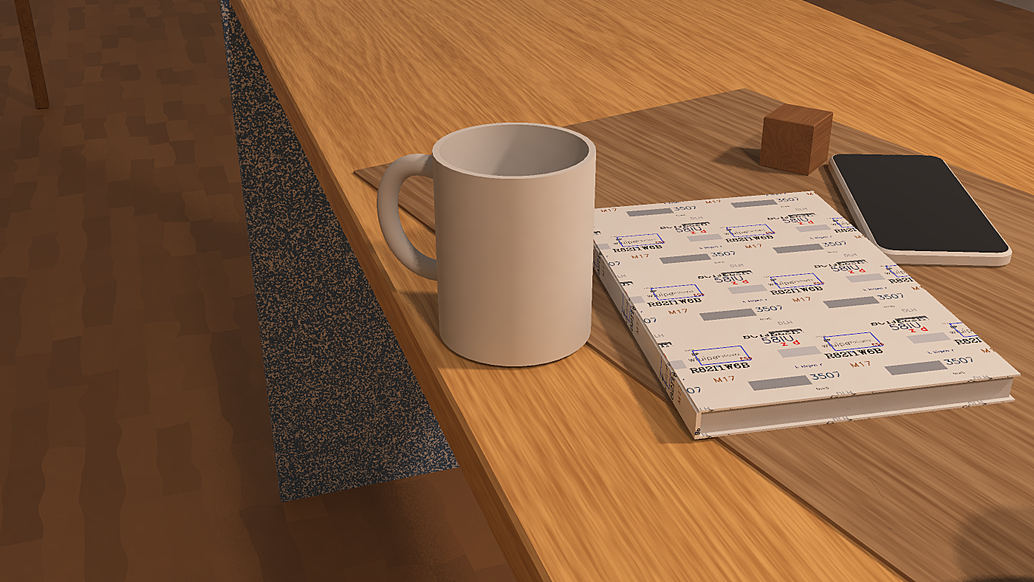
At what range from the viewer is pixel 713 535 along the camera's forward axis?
40.4cm

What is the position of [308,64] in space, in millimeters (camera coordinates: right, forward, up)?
(-172, 939, 186)

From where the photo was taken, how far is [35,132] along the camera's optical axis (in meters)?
2.92

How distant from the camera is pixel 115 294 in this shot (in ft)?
6.94

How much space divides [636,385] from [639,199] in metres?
0.21

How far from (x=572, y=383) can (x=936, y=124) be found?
0.43 meters

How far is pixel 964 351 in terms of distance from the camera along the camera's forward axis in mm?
488

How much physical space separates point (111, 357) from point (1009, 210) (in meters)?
1.59

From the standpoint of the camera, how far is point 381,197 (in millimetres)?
534

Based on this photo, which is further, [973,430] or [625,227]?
[625,227]

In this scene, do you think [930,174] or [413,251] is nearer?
[413,251]

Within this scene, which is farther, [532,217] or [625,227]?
[625,227]

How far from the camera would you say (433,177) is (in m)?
0.52

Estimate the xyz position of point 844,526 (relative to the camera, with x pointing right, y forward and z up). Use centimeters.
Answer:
(11.6, 40.5, -8.3)

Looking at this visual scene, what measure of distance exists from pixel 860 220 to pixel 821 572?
0.29 m

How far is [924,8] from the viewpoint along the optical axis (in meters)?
4.08

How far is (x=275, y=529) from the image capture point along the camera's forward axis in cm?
150.7
